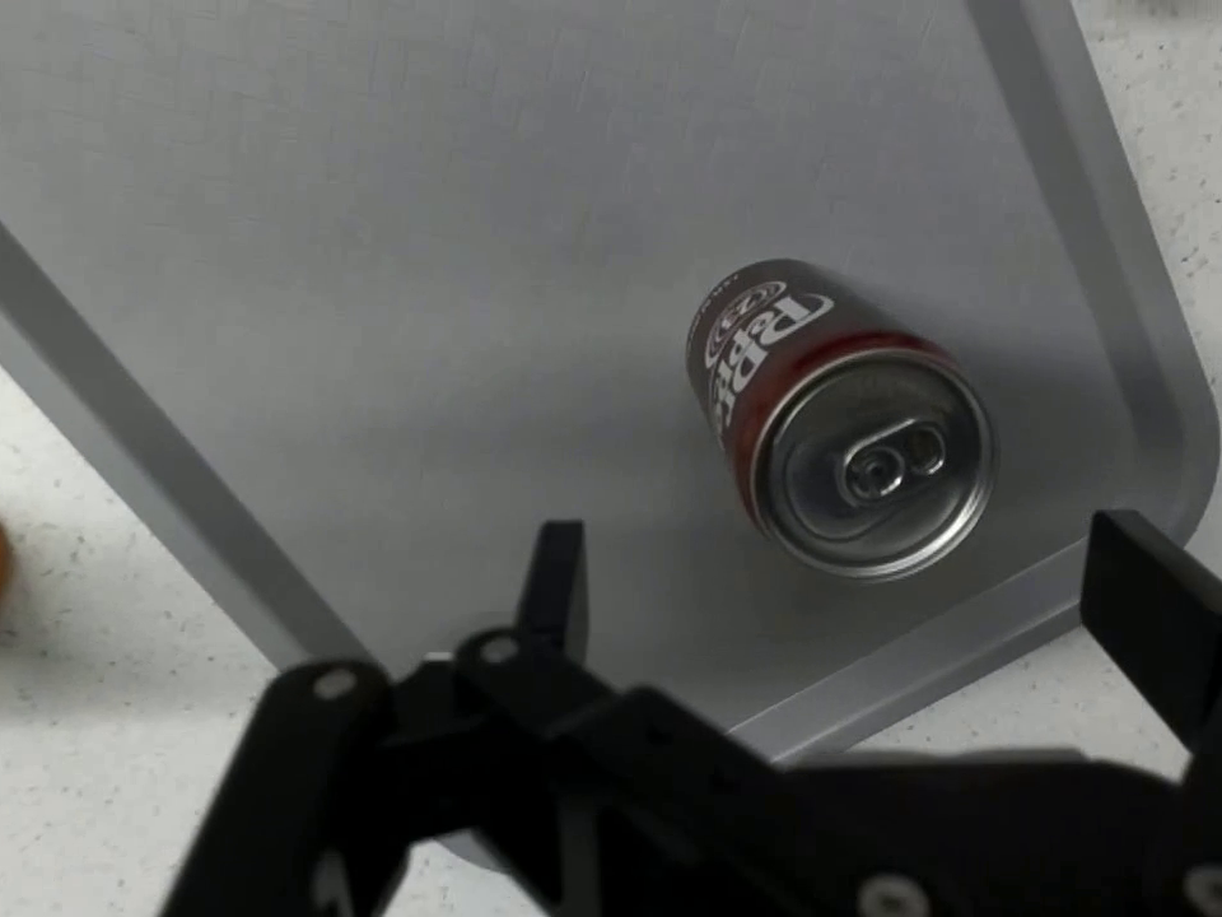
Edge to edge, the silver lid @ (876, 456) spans 0.051 m.
